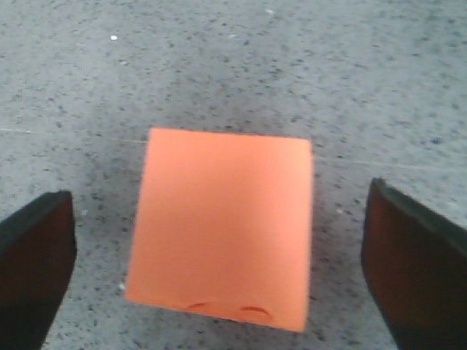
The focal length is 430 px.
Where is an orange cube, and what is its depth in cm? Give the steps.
Location: (221, 245)
Endpoints: (214, 316), (241, 134)
Apparent span = √((241 − 214)² + (316 − 134)²) = 184 px
True span ≈ 6.0 cm
Distance from the camera = focal length × true span ÷ apparent span = 430 × 6.0 ÷ 184 = 14.0 cm
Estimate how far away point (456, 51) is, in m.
0.206
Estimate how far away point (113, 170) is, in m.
0.230
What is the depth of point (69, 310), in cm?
21.3
